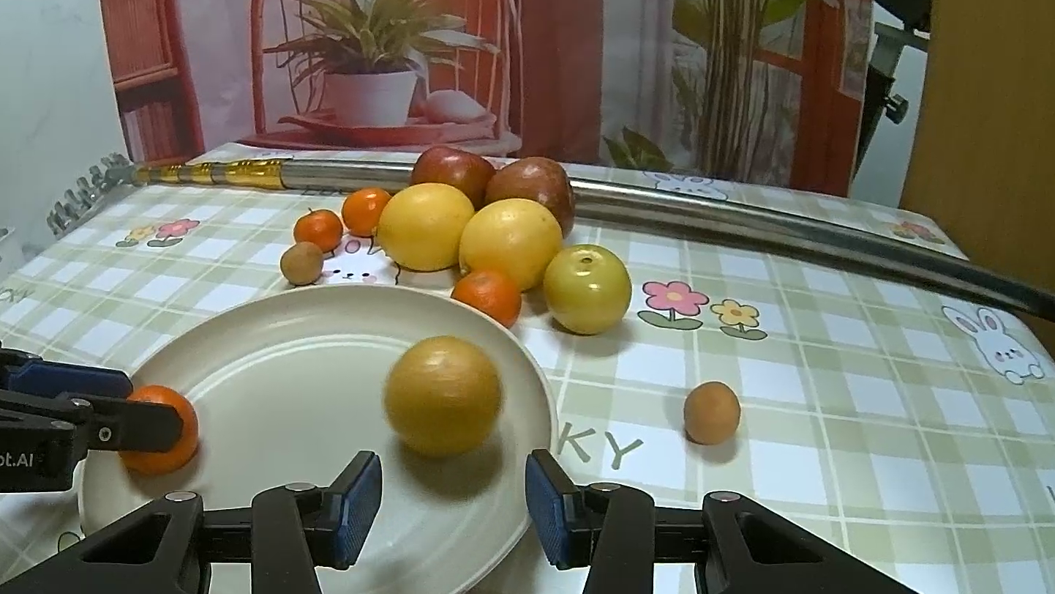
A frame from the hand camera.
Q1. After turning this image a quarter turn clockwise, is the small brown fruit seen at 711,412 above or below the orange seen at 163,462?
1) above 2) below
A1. 2)

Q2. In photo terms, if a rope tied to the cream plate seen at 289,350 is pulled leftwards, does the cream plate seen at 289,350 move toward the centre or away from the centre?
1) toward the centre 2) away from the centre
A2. 2)

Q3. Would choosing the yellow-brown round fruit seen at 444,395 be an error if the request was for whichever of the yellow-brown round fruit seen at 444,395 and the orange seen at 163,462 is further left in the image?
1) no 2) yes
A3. 2)

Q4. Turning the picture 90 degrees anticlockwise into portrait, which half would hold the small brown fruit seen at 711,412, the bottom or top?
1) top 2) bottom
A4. 1)

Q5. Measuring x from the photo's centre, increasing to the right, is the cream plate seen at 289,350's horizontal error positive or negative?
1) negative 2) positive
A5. 1)

